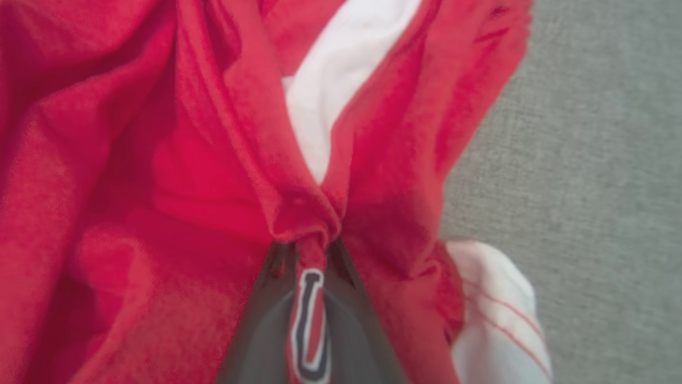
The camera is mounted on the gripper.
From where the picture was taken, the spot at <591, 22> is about 12.9 centimeters away.
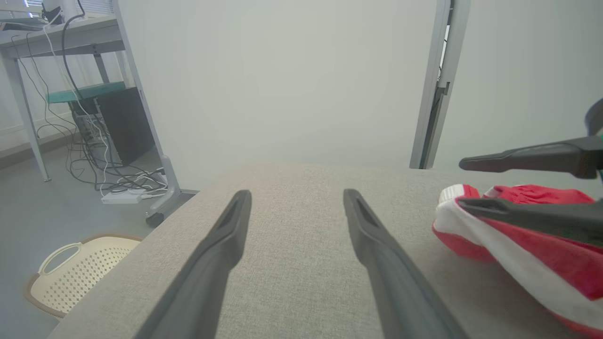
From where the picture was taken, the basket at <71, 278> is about 62.3 centimeters away.
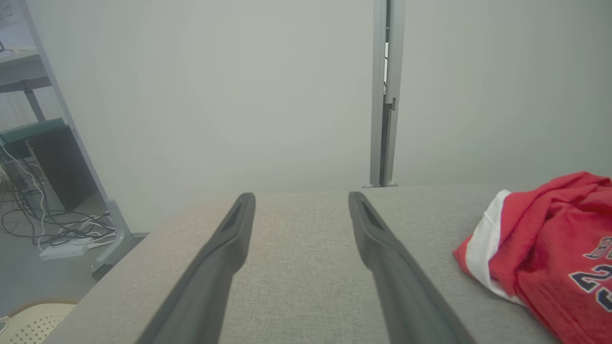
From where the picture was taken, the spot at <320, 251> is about 30.4 centimeters away.
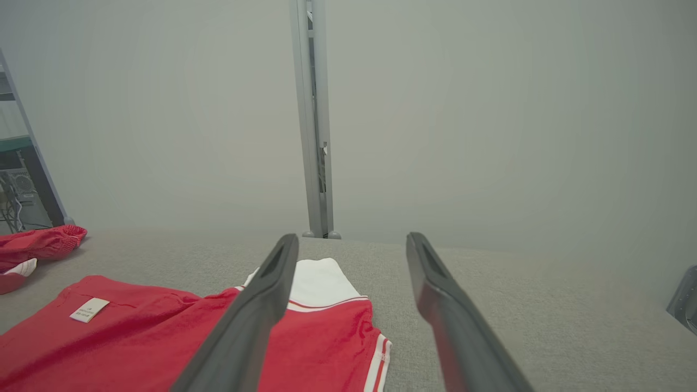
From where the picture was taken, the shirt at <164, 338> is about 25.9 centimeters away.
